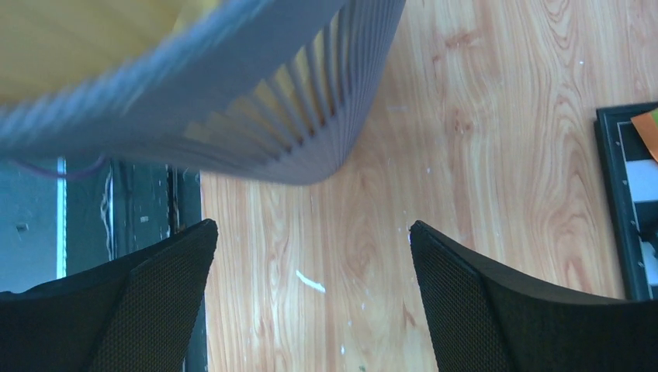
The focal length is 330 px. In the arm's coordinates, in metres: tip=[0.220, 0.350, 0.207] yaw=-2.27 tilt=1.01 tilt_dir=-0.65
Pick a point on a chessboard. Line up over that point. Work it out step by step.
Chessboard: pixel (629, 167)
Where the gripper would land: (333, 229)
Gap right in the image: about 0.265 m
Gap up in the image: about 0.056 m
Image right, in the arm's axes = (cos(yaw), sin(yaw)) = (cos(-2.27), sin(-2.27)) = (-0.644, -0.765)
Image up, in the arm's axes = (-sin(yaw), cos(yaw)) = (0.765, -0.644)
Move = gap right * image right + gap up * image up = 0.265 * (-0.644, -0.765) + 0.056 * (0.765, -0.644) = (-0.128, -0.239) m
Goal = tip + move = (0.220, 0.350) + (-0.128, -0.239) = (0.092, 0.111) m
Length of the move = sqrt((-0.128)^2 + (-0.239)^2) = 0.271 m
Lined up already (within 0.02 m)? 0.271 >= 0.02, so no
